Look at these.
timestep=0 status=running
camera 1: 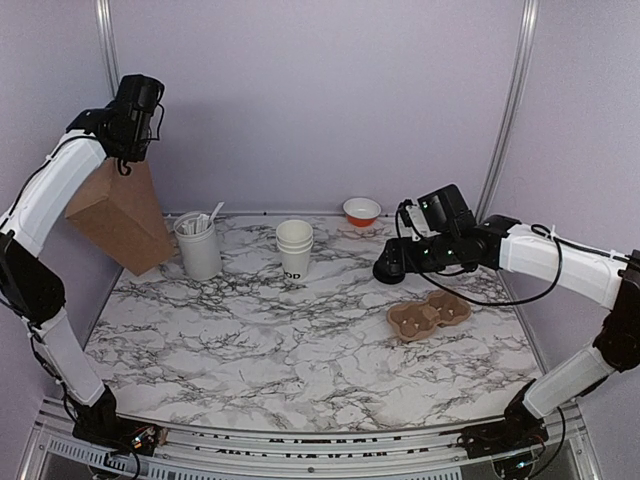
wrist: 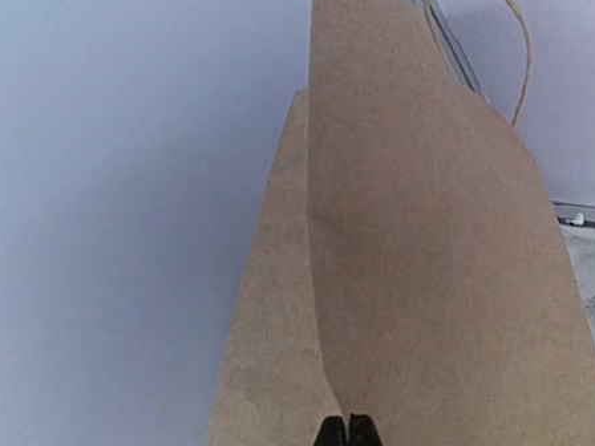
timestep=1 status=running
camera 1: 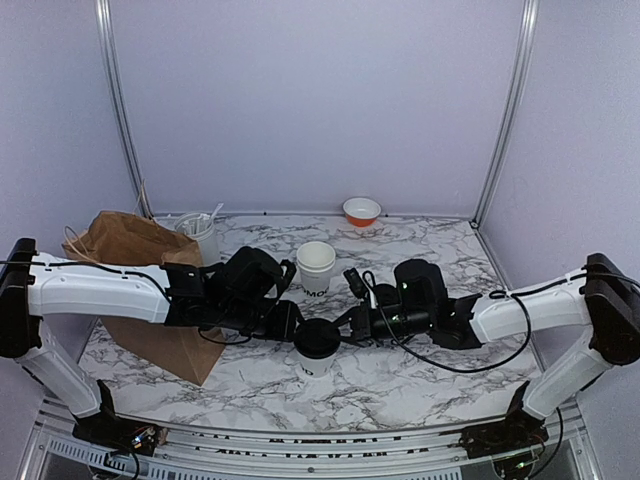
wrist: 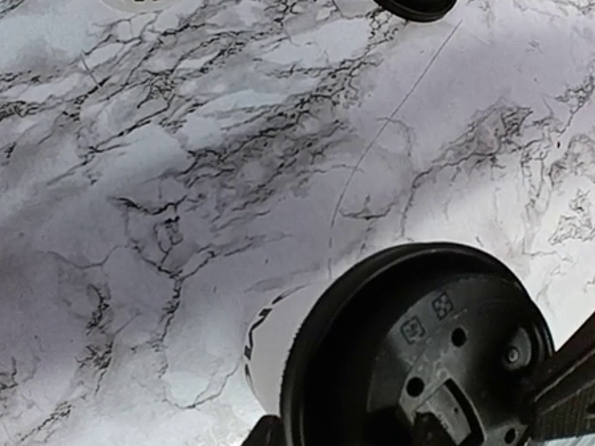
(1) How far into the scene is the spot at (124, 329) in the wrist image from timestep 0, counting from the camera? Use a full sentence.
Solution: The spot at (124, 329) in the wrist image from timestep 0 appears at a camera distance of 26.3 cm.
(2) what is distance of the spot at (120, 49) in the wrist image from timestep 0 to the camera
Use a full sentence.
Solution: The spot at (120, 49) in the wrist image from timestep 0 is at a depth of 23.8 cm.
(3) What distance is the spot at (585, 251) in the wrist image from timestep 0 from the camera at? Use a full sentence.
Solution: Seen from the camera, the spot at (585, 251) in the wrist image from timestep 0 lies at a depth of 45.1 cm.
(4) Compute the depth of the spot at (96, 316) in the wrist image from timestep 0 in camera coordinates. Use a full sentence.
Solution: Looking through the camera, the spot at (96, 316) in the wrist image from timestep 0 is about 25.1 cm away.
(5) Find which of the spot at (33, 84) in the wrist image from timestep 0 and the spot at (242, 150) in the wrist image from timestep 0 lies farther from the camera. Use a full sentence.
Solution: As for the spot at (33, 84) in the wrist image from timestep 0 and the spot at (242, 150) in the wrist image from timestep 0, the farther away is the spot at (242, 150) in the wrist image from timestep 0.
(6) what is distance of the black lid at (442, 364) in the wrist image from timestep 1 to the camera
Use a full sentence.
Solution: The black lid at (442, 364) in the wrist image from timestep 1 has a depth from the camera of 10.1 cm.
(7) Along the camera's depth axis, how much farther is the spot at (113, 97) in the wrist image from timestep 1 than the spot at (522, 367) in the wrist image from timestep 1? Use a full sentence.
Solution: From the viewpoint, the spot at (113, 97) in the wrist image from timestep 1 is farther than the spot at (522, 367) in the wrist image from timestep 1 by approximately 8.6 cm.
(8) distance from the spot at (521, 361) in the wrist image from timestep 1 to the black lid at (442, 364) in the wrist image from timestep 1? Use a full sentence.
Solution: The segment joining the spot at (521, 361) in the wrist image from timestep 1 and the black lid at (442, 364) in the wrist image from timestep 1 has a length of 3.0 cm.
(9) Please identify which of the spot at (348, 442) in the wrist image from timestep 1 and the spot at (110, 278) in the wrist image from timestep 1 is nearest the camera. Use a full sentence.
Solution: Of the spot at (348, 442) in the wrist image from timestep 1 and the spot at (110, 278) in the wrist image from timestep 1, the camera is closer to the spot at (348, 442) in the wrist image from timestep 1.
